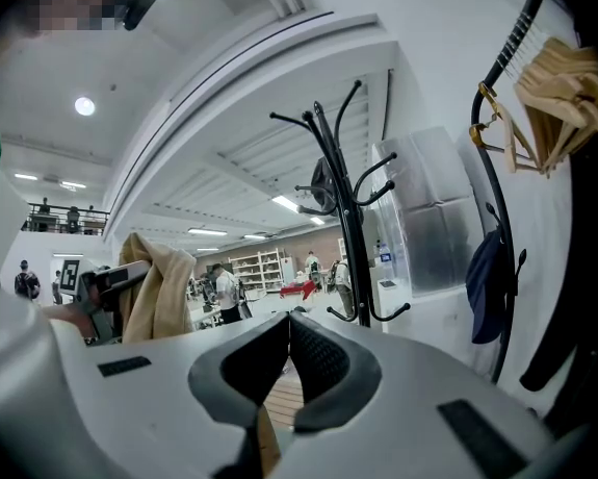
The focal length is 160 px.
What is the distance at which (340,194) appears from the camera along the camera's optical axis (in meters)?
0.40

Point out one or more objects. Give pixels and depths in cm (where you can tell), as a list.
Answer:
- tan garment [163,290]: 17.9 cm
- dark cap [487,278]

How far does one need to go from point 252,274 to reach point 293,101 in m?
4.03

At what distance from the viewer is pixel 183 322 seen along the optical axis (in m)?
0.17

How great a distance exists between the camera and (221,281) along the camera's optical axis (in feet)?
8.10

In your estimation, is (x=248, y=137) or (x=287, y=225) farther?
(x=287, y=225)

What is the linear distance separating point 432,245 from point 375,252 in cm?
73.6

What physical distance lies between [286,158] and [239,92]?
128.7cm

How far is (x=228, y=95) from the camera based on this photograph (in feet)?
2.84

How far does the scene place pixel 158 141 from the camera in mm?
1118

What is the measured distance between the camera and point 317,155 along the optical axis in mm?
2119

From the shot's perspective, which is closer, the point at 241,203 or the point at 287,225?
the point at 241,203

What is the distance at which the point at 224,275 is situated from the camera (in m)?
2.56

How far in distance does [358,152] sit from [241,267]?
13.044 feet

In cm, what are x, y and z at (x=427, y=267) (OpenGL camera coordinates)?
(49.2, -10.7, -50.5)

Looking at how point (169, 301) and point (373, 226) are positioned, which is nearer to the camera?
point (169, 301)

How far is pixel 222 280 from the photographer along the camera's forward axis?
247.8 cm

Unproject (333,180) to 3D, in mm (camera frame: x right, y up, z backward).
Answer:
(95, 160, -410)
